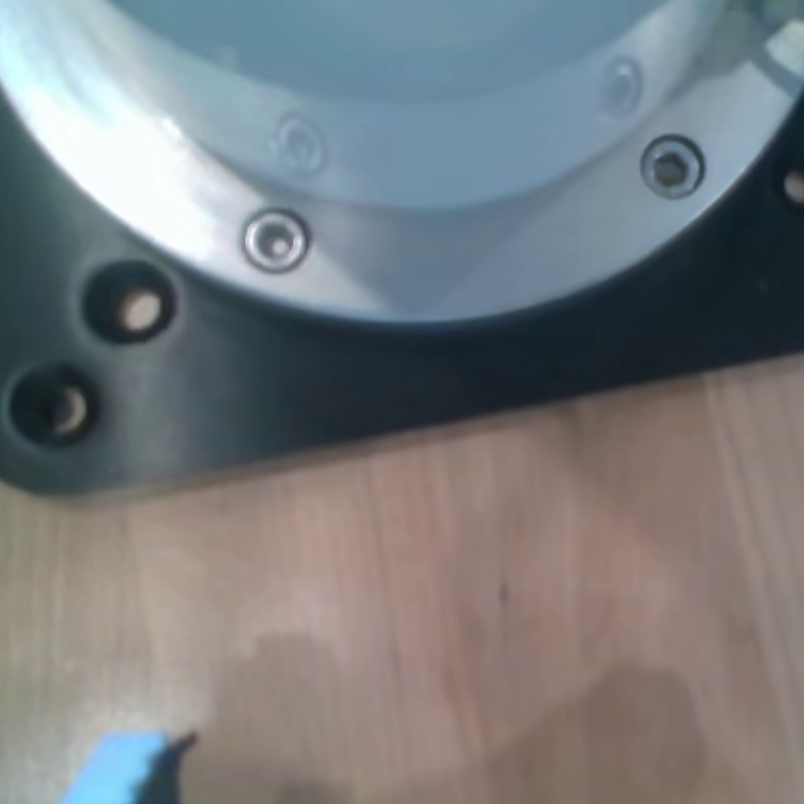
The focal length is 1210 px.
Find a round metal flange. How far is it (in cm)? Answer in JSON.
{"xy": [451, 210], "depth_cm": 13.0}
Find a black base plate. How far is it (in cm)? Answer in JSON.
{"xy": [244, 384], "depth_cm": 16.9}
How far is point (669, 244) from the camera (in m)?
0.160
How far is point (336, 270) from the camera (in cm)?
15.6
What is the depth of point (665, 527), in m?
0.175
